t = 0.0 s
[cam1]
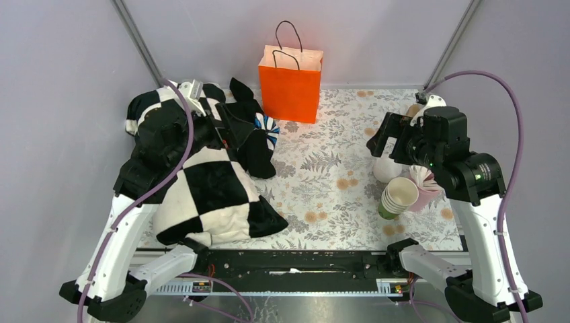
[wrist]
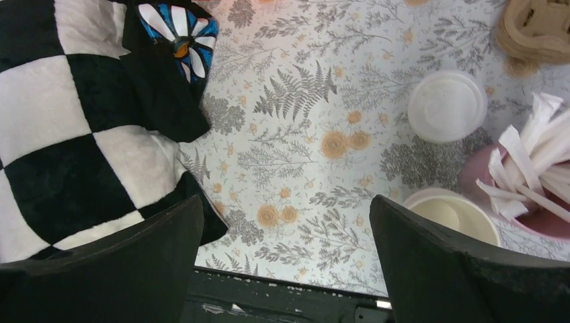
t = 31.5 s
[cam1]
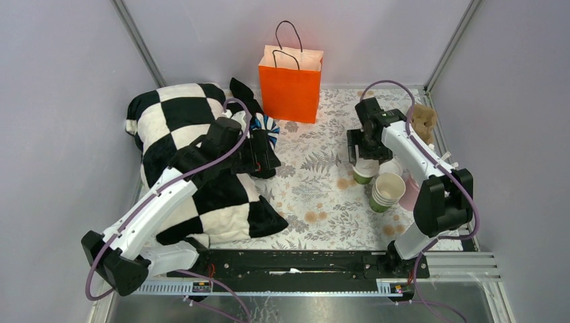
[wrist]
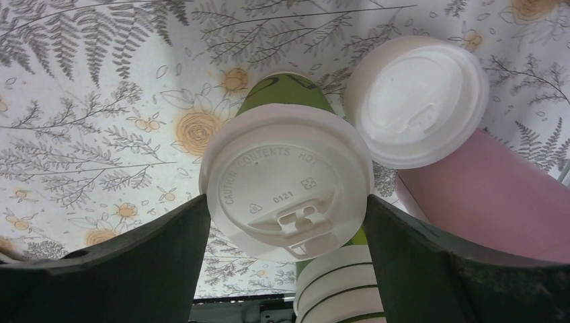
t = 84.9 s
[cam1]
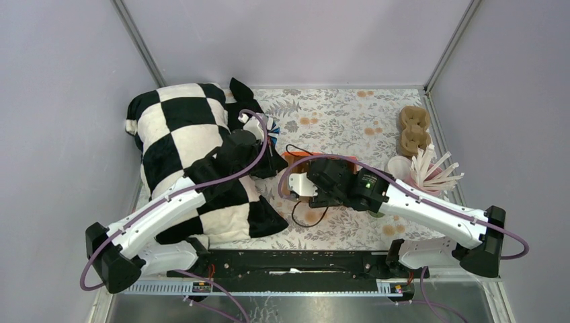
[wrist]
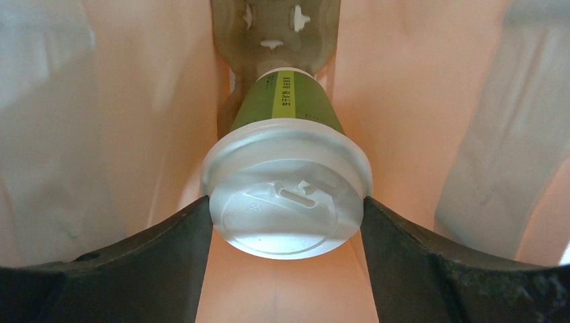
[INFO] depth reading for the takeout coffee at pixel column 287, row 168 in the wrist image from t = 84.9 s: 121 mm.
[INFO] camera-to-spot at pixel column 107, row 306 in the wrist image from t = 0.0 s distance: 71 mm.
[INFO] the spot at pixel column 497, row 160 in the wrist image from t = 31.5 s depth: 222 mm.
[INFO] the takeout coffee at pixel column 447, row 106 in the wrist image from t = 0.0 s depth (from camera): 383 mm.
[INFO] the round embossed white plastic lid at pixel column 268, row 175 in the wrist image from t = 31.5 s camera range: 130 mm.
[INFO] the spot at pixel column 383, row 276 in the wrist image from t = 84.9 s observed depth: 109 mm.
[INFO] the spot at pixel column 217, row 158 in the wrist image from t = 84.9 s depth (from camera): 128 mm.
